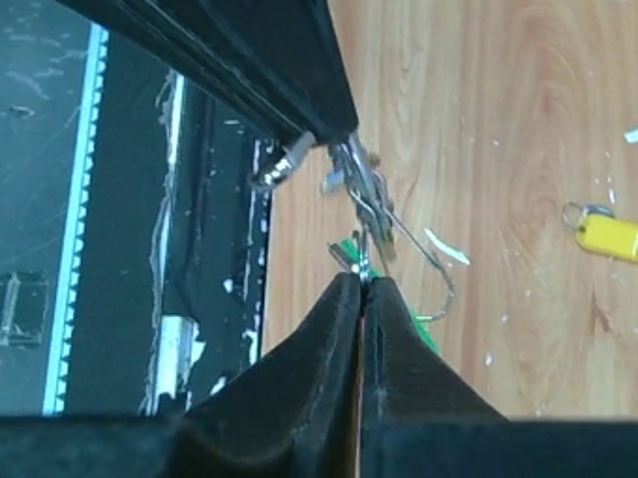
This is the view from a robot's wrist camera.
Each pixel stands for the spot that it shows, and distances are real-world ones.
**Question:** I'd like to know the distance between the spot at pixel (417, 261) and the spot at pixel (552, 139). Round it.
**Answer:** They're about 5 inches apart.

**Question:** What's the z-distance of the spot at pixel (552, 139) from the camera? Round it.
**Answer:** Approximately 18 inches.

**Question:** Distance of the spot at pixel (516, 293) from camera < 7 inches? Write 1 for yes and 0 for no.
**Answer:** 0

